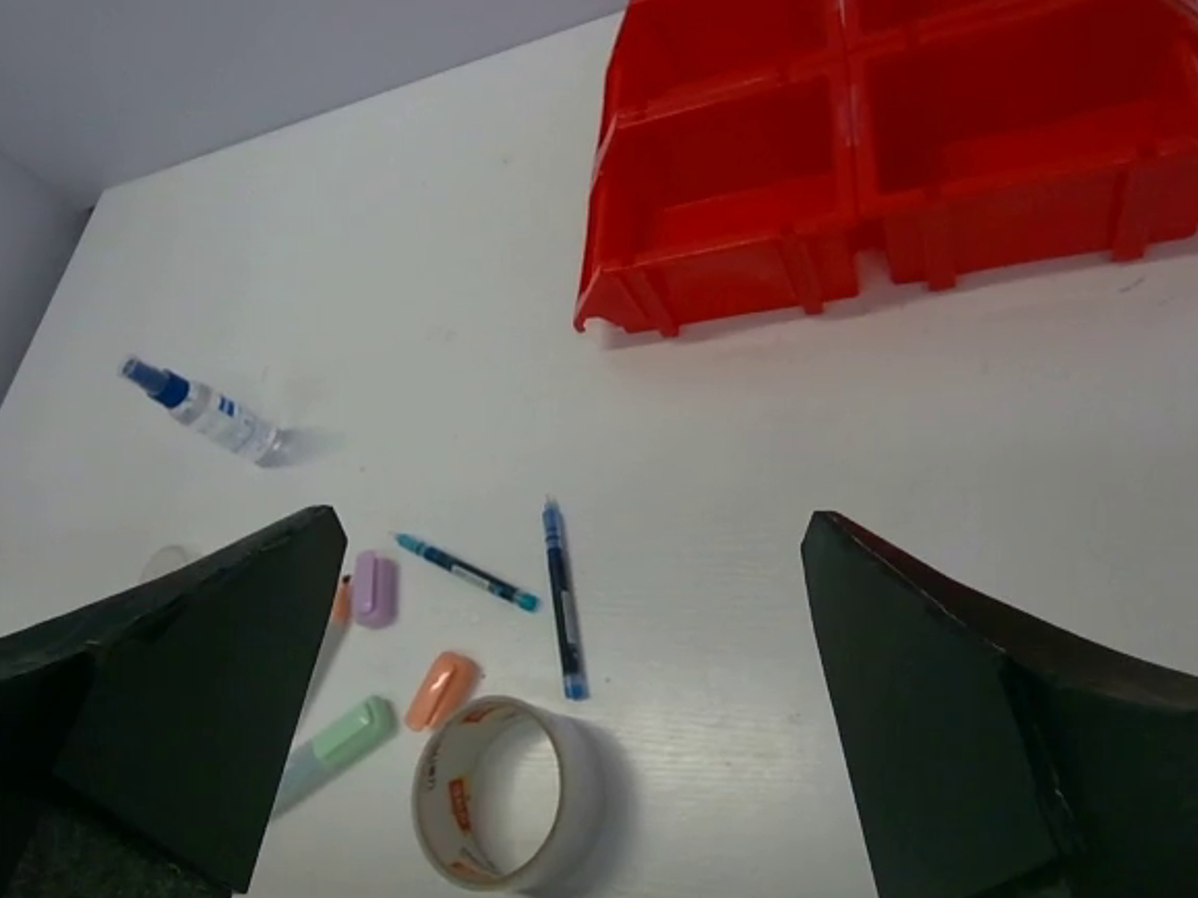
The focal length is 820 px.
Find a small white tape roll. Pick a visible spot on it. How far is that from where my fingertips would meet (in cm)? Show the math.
Where the fingertips would meet: at (567, 529), depth ≈ 14.9 cm
Small white tape roll: at (450, 822), depth ≈ 40.9 cm
Ahead = object depth − fingertip depth = 40.9 − 14.9 = 26.0 cm
Right of the fingertips ≈ -7.0 cm
Down from the fingertips ≈ 18.2 cm
Total distance = √(ahead² + right² + down²) = √(26.0² + (-7.0)² + 18.2²) = 32.5 cm
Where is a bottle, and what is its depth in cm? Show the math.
Location: (197, 408)
Edge pixels: (125, 364), (277, 452)
Apparent size = √((277 − 125)² + (452 − 364)²) = 176 px
True size ≈ 12.4 cm
Distance from the camera = focal length × true size ÷ apparent size = 820 × 12.4 ÷ 176 = 57.8 cm
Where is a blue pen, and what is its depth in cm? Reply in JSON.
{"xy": [450, 563], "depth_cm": 49.5}
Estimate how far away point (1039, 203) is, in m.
0.391
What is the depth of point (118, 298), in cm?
81.5
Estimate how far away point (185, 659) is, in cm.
9.6
